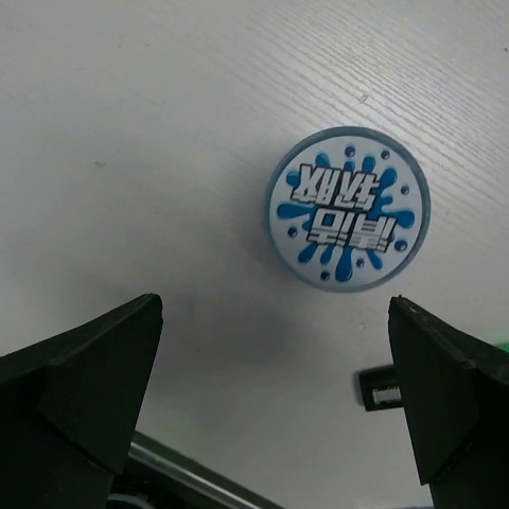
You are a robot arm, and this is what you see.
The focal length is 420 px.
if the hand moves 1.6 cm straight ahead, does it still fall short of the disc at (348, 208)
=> Yes.
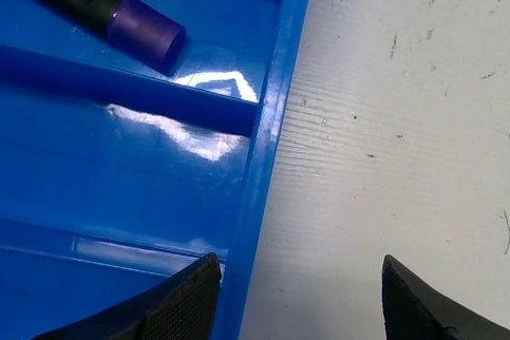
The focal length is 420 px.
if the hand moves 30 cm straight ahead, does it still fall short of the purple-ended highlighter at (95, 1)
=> No.
